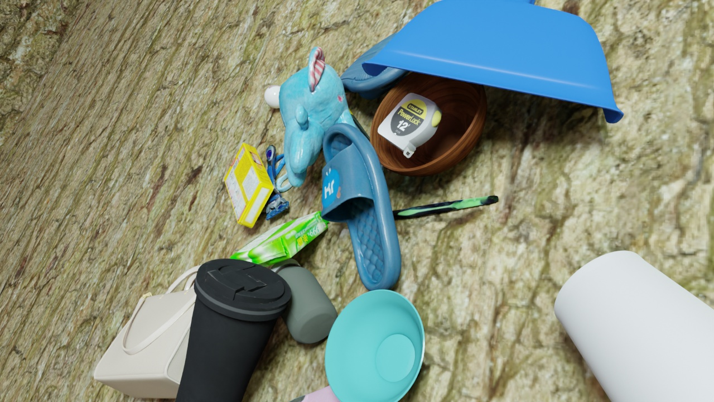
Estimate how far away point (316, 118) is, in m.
0.646
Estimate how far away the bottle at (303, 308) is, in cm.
62.9
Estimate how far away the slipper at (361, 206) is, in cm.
59.7
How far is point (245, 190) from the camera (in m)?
0.797
